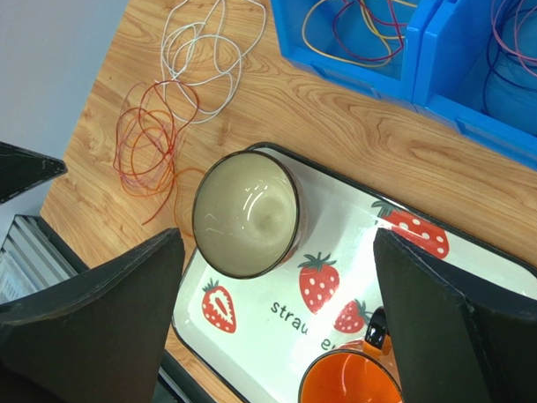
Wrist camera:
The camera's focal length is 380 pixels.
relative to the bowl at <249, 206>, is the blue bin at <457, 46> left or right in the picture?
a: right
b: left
a: right
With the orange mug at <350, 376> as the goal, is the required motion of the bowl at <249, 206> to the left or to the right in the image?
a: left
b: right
b: right
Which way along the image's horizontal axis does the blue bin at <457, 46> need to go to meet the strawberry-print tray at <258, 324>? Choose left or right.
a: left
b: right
a: left
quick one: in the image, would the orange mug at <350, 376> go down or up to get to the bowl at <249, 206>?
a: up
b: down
a: up
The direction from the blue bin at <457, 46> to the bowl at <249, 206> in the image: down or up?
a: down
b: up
a: down
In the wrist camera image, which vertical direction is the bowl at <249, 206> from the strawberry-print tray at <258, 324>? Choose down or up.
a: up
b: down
a: up
